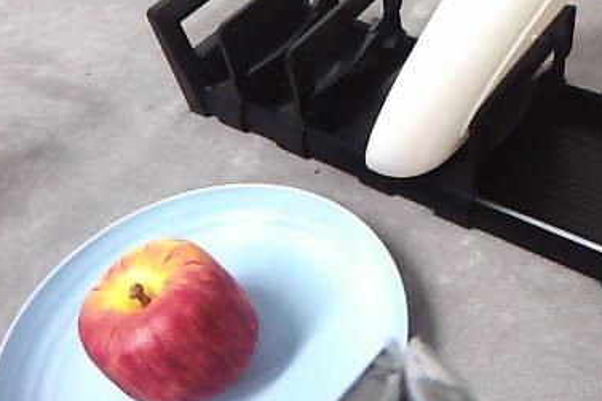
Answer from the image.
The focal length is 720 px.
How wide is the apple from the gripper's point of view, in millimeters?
75 millimeters
